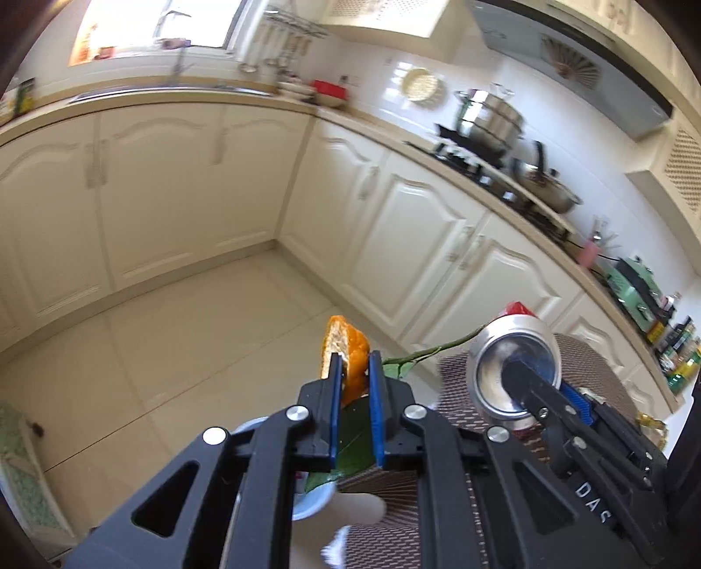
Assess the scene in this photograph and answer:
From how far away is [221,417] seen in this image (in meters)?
0.702

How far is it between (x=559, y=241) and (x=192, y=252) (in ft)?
4.858

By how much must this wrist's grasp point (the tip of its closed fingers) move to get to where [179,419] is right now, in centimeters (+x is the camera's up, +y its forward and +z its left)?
(-35.2, 49.9, 52.9)

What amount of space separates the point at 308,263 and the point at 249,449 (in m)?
1.246

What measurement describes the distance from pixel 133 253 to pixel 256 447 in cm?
102.5

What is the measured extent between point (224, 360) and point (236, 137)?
2.616ft

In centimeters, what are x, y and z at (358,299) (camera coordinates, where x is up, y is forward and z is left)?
(-3.0, 117.2, -2.2)

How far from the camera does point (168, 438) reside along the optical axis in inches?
22.33

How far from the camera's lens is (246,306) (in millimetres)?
1073

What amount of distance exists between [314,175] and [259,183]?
0.239 metres

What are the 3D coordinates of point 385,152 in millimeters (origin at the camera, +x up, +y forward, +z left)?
(497, 863, -115)

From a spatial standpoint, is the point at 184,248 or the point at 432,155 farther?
the point at 184,248

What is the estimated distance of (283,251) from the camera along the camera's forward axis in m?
1.408

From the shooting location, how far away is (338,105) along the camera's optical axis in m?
1.394

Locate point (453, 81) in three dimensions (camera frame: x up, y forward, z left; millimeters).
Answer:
(1127, 1030, -534)

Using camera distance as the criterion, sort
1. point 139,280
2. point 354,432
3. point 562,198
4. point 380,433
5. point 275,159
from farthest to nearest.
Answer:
point 275,159, point 139,280, point 562,198, point 354,432, point 380,433

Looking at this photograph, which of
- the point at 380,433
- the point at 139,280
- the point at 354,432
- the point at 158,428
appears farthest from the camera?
the point at 139,280

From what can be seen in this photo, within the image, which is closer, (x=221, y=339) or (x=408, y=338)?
(x=221, y=339)

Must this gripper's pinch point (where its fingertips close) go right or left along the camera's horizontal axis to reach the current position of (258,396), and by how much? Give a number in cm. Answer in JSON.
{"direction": "left", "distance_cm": 31.5}

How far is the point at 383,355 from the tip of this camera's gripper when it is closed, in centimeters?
108.0

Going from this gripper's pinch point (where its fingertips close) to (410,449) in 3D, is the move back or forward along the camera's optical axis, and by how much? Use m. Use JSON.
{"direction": "back", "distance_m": 0.065}

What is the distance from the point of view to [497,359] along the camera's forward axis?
126 mm

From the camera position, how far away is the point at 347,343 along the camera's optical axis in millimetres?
118

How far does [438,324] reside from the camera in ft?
3.220

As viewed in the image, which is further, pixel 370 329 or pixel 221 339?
pixel 370 329

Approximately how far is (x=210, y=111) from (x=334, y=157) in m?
0.530

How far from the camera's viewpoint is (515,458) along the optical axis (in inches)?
2.01
